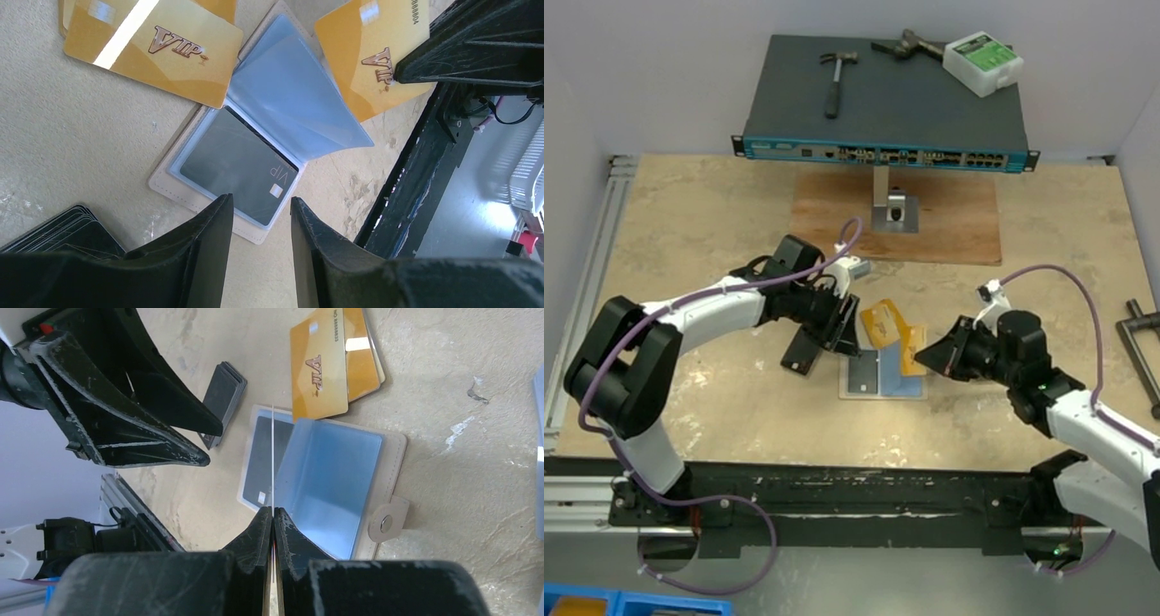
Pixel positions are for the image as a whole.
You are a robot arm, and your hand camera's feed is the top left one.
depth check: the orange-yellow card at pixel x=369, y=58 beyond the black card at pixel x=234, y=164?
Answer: no
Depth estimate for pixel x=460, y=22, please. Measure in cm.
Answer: Roughly 13.9 centimetres from the viewpoint.
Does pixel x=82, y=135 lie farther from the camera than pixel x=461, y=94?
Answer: no
